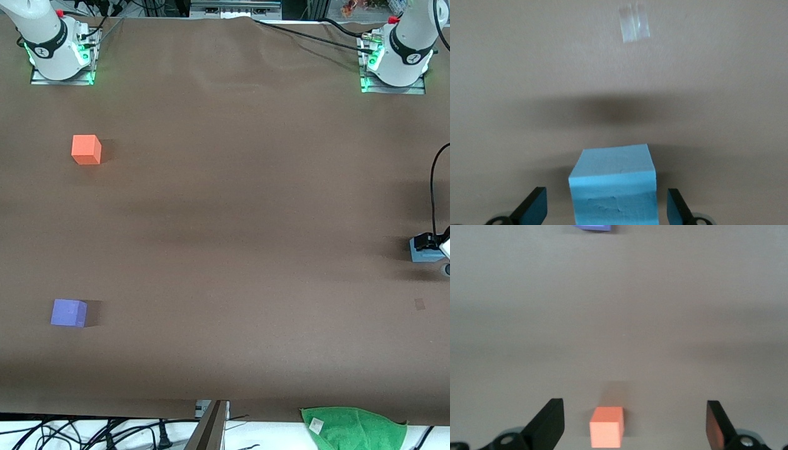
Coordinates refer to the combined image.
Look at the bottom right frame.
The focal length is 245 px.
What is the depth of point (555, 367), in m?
0.549
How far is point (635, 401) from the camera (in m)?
0.565
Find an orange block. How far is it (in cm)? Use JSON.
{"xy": [607, 427], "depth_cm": 52.3}
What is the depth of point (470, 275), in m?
0.506
